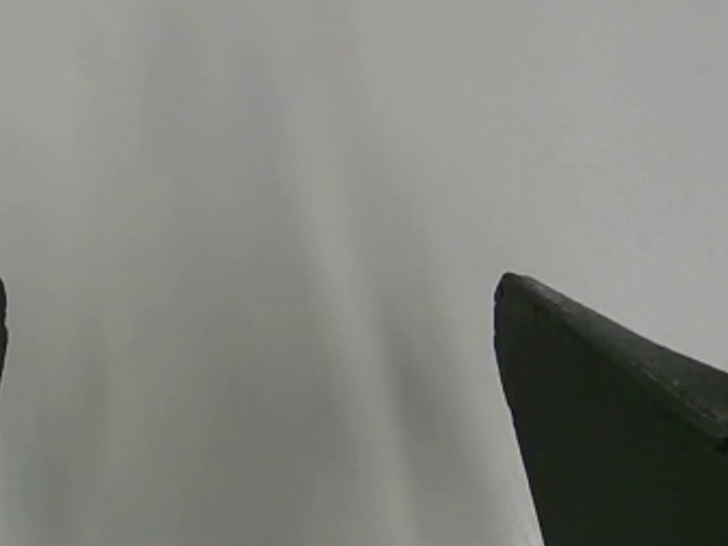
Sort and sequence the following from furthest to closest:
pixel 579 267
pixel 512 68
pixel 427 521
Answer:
pixel 512 68
pixel 579 267
pixel 427 521

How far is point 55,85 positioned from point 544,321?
0.244 m

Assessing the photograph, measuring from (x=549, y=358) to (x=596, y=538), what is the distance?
25 millimetres

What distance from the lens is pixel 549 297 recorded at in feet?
0.438

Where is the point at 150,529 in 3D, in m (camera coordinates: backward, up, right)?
(-0.261, -0.079, -0.066)

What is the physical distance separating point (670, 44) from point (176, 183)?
6.98 inches

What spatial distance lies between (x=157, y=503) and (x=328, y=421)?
5.9cm

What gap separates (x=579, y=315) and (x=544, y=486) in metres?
0.027

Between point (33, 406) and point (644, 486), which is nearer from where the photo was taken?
point (644, 486)

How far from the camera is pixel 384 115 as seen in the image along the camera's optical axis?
0.976 ft

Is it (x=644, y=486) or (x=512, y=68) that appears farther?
(x=512, y=68)

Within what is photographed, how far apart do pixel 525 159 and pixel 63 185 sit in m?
0.163

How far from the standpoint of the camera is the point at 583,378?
11.5 centimetres

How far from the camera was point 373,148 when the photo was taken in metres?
0.294

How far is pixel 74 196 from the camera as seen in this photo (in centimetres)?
29.6

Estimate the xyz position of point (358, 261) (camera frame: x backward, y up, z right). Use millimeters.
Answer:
(-282, 4, -2)

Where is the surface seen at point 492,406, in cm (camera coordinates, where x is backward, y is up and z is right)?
(-26.7, -4.0, 3.8)

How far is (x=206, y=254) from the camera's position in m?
0.286

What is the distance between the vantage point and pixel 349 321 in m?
0.276

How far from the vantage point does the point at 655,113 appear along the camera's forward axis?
29.2 cm

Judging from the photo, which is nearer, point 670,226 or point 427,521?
point 427,521

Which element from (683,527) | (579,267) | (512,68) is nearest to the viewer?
(683,527)

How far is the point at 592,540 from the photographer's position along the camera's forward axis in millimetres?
115
